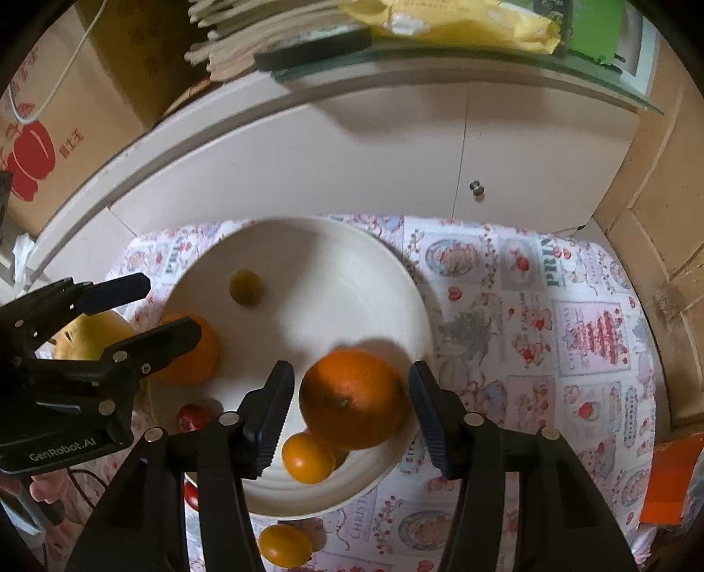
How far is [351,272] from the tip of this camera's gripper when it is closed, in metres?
0.069

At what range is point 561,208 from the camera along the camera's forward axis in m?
0.400

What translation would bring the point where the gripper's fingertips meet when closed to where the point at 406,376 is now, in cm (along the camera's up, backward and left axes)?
(-0.6, -0.7, -2.8)

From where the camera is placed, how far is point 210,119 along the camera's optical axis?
18.1cm

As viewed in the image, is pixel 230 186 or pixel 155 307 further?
pixel 230 186

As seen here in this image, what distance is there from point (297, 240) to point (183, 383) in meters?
0.126

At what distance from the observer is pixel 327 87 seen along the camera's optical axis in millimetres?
188

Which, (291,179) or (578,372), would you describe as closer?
(578,372)

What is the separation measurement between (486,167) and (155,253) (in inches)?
16.52

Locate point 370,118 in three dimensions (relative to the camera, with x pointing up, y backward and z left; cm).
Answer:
(17.6, -22.3, -1.9)

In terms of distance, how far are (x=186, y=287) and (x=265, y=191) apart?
148 millimetres

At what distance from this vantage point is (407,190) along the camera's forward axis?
1.044ft

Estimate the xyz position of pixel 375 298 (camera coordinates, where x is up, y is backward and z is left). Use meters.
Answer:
(-0.001, -0.163, -0.014)

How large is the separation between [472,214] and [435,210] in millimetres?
76

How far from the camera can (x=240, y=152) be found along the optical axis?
0.737ft

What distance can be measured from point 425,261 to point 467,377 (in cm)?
8.2

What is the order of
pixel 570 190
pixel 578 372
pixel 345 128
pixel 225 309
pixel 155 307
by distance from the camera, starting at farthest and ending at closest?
pixel 570 190 → pixel 345 128 → pixel 155 307 → pixel 225 309 → pixel 578 372

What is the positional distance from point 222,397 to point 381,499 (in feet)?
0.394

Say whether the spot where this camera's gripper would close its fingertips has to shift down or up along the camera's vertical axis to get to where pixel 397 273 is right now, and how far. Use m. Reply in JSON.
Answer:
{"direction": "up", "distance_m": 0.050}

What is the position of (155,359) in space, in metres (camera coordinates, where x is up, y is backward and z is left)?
(-0.028, -0.096, 0.088)

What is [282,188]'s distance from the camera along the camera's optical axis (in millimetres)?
279

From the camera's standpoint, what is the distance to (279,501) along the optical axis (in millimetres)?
115

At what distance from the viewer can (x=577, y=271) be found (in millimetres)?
151

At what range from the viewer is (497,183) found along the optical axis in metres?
0.327

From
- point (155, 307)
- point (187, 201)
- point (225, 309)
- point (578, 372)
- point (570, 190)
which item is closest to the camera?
point (578, 372)

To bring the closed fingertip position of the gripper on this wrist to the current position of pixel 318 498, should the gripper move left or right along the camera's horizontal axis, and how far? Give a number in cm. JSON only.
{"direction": "left", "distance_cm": 1.9}

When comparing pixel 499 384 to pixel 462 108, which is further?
pixel 462 108
